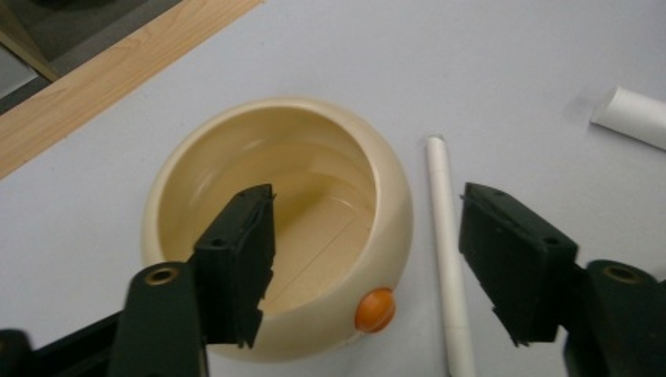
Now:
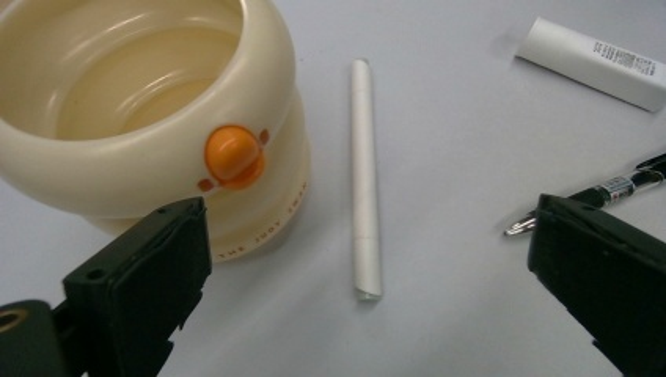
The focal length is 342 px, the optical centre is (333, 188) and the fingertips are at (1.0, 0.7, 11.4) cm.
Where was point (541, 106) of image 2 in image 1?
[622, 176]
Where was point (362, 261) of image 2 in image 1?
[455, 351]
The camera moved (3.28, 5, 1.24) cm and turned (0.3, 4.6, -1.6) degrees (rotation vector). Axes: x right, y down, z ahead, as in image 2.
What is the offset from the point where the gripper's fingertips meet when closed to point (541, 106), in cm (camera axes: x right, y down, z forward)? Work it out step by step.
In image 1: (622, 176)
Lens distortion: small
With the camera's turn undone = (622, 176) rotated by (-0.3, -4.6, 1.6) degrees = (578, 186)
Disparity in y = 186 - 106 = 80 px
Pixels from centre = 186 - 188 = -2 px
Depth = (focal length · move down - pixels from centre · move ahead) / disparity = (342 · 5 - (-2) · 1.24) / 80 = (1710 - (-2.48)) / 80 = 1712.48 / 80 = 21.4 cm
Right of the camera = (x - centre x) · depth / focal length = (541 - 333) · 21.4 / 342 = 13.0 cm
Down from the camera = (y - centre y) · depth / focal length = (106 - 188) · 21.4 / 342 = -5.1 cm
From the fingertips = (right, down, depth) - fingertips = (13.0, -5.1, 21.4) - (1.0, 0.7, 11.4) = (12.0, -5.8, 10.0) cm
Would the fingertips close on that exact spot? no
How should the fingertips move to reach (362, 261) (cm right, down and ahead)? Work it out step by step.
In image 1: (455, 351)
Lens distortion: small
With the camera's turn undone = (455, 351) rotated by (-0.3, -4.6, 1.6) degrees = (421, 352)
Disparity in y = 352 - 261 = 91 px
Pixels from centre = 352 - 188 = 164 px
Depth = (focal length · move down - pixels from centre · move ahead) / disparity = (342 · 5 - 164 · 1.24) / 91 = (1710 - 203.36) / 91 = 1506.64 / 91 = 16.6 cm
Right of the camera = (x - centre x) · depth / focal length = (362 - 333) · 16.6 / 342 = 1.4 cm
Down from the camera = (y - centre y) · depth / focal length = (261 - 188) · 16.6 / 342 = 3.5 cm
From the fingertips = (right, down, depth) - fingertips = (1.4, 3.5, 16.6) - (1.0, 0.7, 11.4) = (0.4, 2.8, 5.2) cm
Would the fingertips close on that exact spot? no
